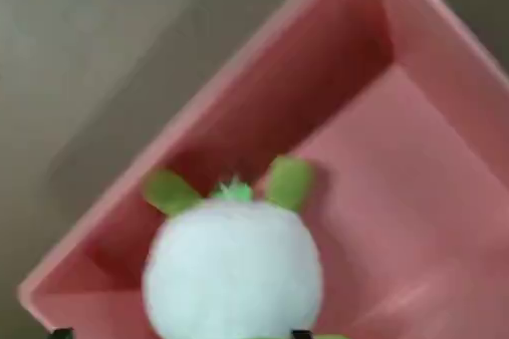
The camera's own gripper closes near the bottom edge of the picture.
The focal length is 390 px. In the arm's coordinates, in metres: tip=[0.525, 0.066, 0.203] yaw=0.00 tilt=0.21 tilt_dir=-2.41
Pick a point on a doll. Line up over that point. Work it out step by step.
Doll: pixel (231, 278)
Spot straight below the gripper: (216, 249)
Error right in the image: about 0.010 m
Error up in the image: about -0.015 m
Image right, in the arm's axes = (cos(yaw), sin(yaw)) = (cos(0.00), sin(0.00)) = (1.000, 0.000)
Image up, in the arm's axes = (-sin(yaw), cos(yaw)) = (0.000, 1.000)
Move = error right * image right + error up * image up = 0.010 * (1.000, 0.000) + (-0.015) * (0.000, 1.000) = (0.010, -0.015) m
Target = tip + move = (0.525, 0.066) + (0.010, -0.015) = (0.535, 0.051) m
Length of the move = sqrt(0.010^2 + (-0.015)^2) = 0.018 m
Already lined up (within 0.02 m)? 0.018 < 0.02, so yes
